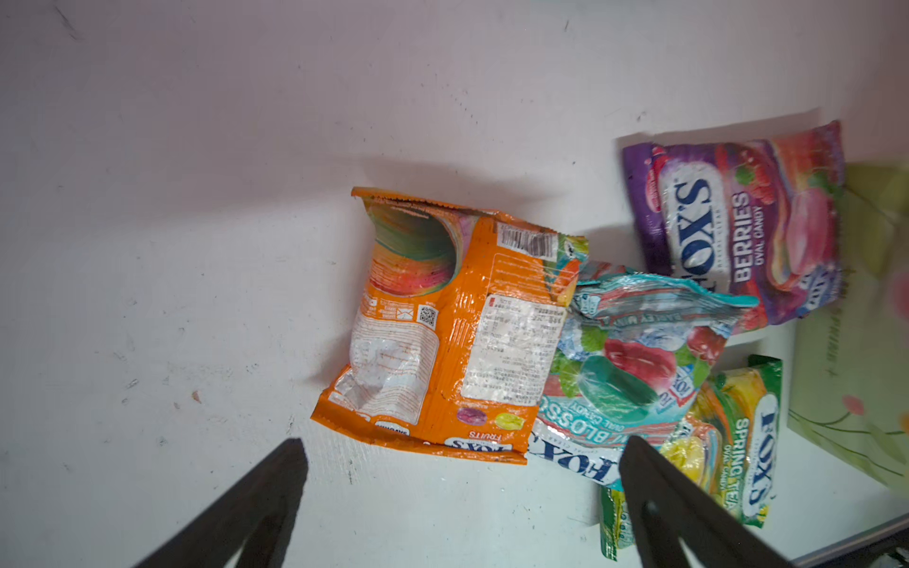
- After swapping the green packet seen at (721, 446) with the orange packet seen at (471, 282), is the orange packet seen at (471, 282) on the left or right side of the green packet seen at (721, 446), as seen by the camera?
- Right.
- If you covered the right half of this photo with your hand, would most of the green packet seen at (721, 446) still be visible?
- No.
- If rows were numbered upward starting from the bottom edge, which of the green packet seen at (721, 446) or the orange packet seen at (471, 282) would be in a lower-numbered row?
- The green packet.
